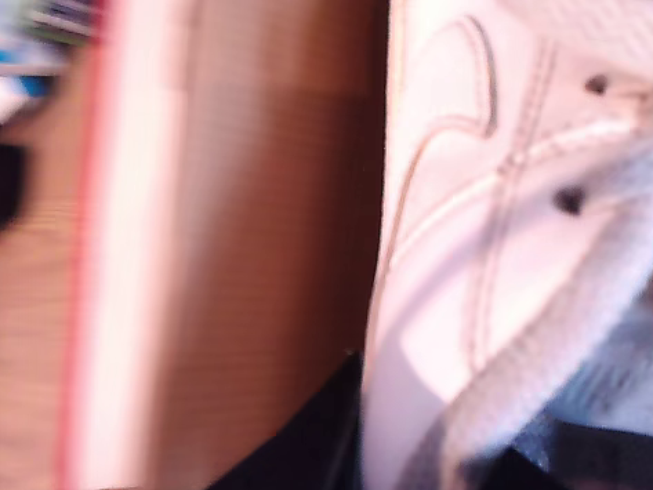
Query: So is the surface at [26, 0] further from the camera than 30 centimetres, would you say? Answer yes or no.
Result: Yes
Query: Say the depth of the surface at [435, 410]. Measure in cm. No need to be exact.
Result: 9 centimetres
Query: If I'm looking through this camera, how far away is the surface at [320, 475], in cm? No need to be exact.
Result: 8 centimetres
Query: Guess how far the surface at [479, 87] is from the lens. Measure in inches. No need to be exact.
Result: 4 inches
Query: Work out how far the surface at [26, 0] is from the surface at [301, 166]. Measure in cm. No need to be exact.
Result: 31 centimetres
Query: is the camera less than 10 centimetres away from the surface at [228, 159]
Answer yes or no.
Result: No
